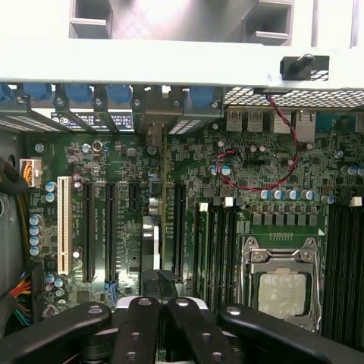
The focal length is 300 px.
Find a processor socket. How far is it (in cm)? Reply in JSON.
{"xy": [285, 288], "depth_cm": 27.2}
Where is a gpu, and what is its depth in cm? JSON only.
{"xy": [154, 243], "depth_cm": 20.1}
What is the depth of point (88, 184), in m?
0.261
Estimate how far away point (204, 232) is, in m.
0.271
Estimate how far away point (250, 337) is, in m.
0.092
